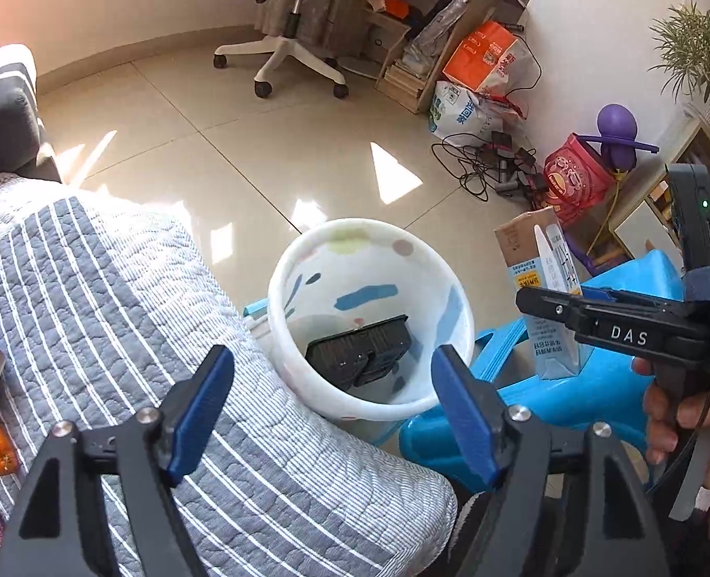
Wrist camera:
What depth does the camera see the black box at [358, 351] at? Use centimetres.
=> roughly 33.0 centimetres
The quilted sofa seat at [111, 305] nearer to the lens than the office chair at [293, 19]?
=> yes
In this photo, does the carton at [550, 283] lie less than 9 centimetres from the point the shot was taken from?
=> no
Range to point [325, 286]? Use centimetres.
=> roughly 38.1 centimetres
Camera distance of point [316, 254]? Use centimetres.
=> roughly 30.5 centimetres
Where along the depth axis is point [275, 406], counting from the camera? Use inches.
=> roughly 9.1 inches
